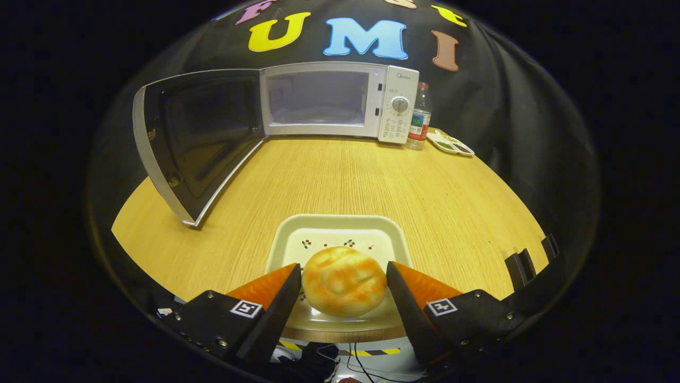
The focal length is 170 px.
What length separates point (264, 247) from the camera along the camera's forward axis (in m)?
0.181

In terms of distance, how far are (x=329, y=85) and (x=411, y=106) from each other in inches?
7.77

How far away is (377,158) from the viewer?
35.9 cm

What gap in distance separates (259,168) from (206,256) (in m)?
0.222

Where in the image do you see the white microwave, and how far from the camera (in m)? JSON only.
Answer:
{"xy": [398, 103], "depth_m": 0.317}

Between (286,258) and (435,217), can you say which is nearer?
(286,258)

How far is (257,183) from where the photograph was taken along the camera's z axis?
27.7cm

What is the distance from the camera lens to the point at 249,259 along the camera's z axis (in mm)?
166

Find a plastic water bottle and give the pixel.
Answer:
[420, 119]

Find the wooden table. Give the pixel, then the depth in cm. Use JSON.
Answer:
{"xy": [372, 175], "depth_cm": 30.4}

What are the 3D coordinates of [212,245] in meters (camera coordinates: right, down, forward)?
(-0.173, 0.071, 0.172)

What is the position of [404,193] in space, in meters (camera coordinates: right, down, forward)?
(0.097, -0.009, 0.269)

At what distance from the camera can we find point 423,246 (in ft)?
0.624

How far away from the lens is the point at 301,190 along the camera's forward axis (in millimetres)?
265

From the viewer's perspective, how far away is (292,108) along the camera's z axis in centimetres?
37.1

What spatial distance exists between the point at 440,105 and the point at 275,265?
32.62 inches

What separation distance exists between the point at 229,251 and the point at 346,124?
39.5cm

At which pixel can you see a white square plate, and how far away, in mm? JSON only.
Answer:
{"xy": [340, 229], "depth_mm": 207}

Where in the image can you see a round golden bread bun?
[343, 288]

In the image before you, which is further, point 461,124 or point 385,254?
point 461,124

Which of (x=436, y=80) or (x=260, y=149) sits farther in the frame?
(x=436, y=80)

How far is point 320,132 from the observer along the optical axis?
410 mm
